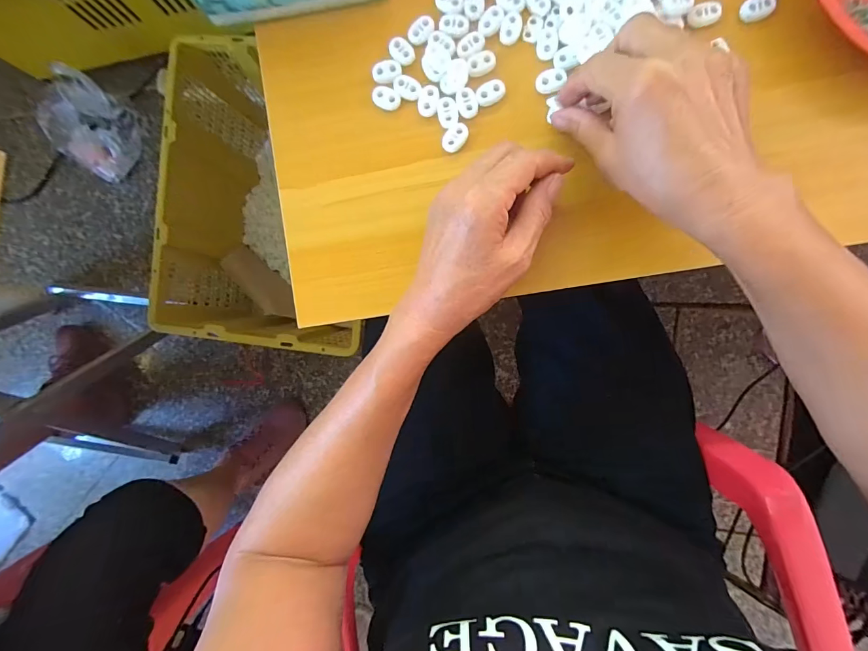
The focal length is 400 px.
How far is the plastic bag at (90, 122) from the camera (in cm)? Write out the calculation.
Edge pixels: (44, 89), (140, 159)
Actual size ≈ 25.7 cm
Size in pixels = √((140 - 44)² + (159 - 89)²) = 119 px
Depth = focal length · actual size / size in pixels = 400 · 25.7 / 119 = 86.4 cm
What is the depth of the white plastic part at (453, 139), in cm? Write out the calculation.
Edge pixels: (455, 123), (455, 152)
Actual size ≈ 2.3 cm
Size in pixels = 152 - 123 = 29 px
Depth = focal length · actual size / size in pixels = 400 · 2.3 / 29 = 31.7 cm
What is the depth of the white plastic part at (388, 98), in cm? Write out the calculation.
Edge pixels: (371, 98), (401, 98)
Actual size ≈ 2.3 cm
Size in pixels = 401 - 371 = 30 px
Depth = focal length · actual size / size in pixels = 400 · 2.3 / 30 = 30.7 cm
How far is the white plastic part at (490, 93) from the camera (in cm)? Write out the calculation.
Edge pixels: (477, 99), (505, 85)
Actual size ≈ 2.3 cm
Size in pixels = √((505 - 477)² + (99 - 85)²) = 31 px
Depth = focal length · actual size / size in pixels = 400 · 2.3 / 31 = 29.7 cm
